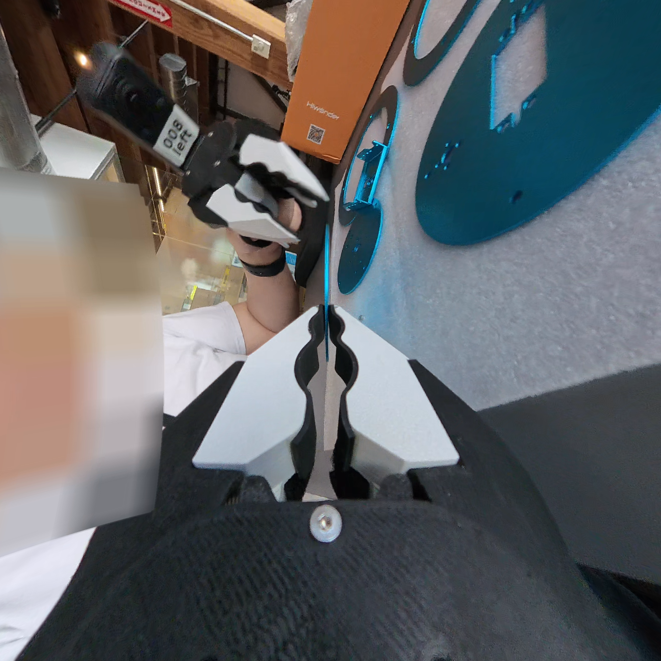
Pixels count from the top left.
Along the viewing direction, how far away is the spot at pixel (592, 589)? (Unit: centimetres) Format: JSON
=> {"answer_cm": 6.3}
I need to know: is the spot at pixel (66, 43) nearer the camera than the spot at pixel (596, 573) is? Format: JSON
=> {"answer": false}
Calculate the distance from the spot at pixel (43, 128) to the spot at pixel (66, 43). (Unit: centimetres) Format: JSON
=> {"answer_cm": 138.7}
